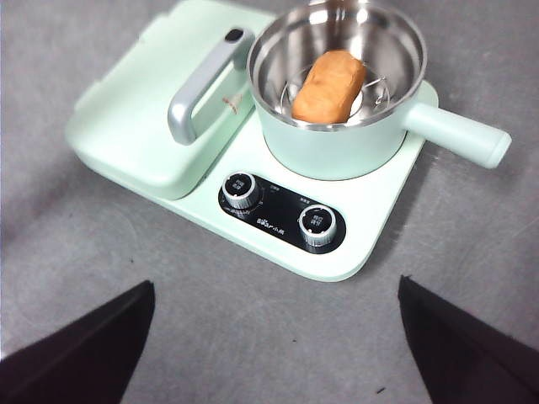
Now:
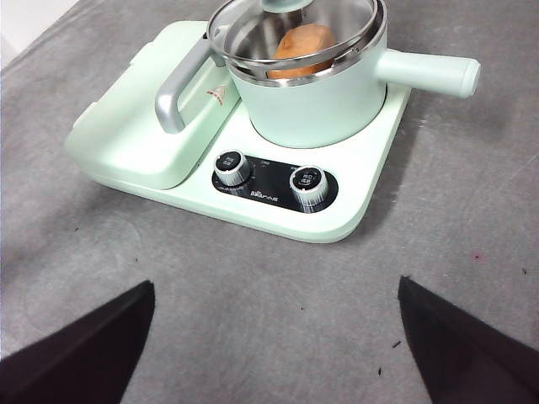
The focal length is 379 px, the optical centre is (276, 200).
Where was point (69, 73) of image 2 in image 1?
[67, 25]
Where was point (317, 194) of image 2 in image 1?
[324, 236]
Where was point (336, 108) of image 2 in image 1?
[357, 152]
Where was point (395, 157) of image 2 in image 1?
[403, 193]
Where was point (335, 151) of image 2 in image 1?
[348, 189]
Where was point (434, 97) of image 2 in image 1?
hidden
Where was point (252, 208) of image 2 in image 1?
[256, 235]
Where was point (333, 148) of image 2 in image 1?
[345, 184]
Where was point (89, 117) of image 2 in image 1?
[92, 104]
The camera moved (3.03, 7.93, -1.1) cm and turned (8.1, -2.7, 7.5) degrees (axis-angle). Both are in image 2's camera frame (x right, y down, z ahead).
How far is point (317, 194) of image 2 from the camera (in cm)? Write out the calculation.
Match in image 1: (324, 236)
Lens distortion: small
With the camera's turn undone = (324, 236) rotated by (-8.1, 2.7, -7.5) degrees = (352, 283)
Parallax in y = 283 - 194 = 89 px
Pixels from centre = 283 - 200 = 83 px
Depth = (focal length × move down - pixels from centre × move ahead) / parallax = (379 × 7.93 - 83 × (-1.1)) / 89 = (3005.47 - (-91.3)) / 89 = 3096.77 / 89 = 34.8 cm
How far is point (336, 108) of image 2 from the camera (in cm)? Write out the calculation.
Match in image 1: (357, 152)
Lens distortion: small
With the camera's turn undone = (357, 152) rotated by (-8.1, 2.7, -7.5) degrees = (371, 194)
Parallax in y = 194 - 108 = 86 px
Pixels from centre = 194 - 200 = -6 px
Depth = (focal length × move down - pixels from centre × move ahead) / parallax = (379 × 7.93 - (-6) × (-1.1)) / 86 = (3005.47 - 6.6) / 86 = 2998.87 / 86 = 34.9 cm
